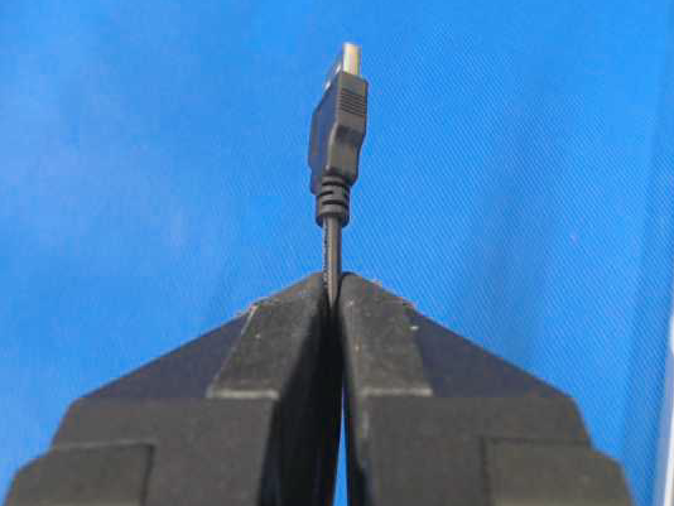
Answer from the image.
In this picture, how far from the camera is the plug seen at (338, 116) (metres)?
0.146 metres.

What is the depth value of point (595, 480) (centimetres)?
7.6 centimetres.

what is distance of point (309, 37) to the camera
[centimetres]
27.4 centimetres.

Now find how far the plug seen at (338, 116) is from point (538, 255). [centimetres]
11.1 centimetres.

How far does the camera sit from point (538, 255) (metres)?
0.238 metres.

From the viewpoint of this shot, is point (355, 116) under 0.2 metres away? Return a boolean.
True

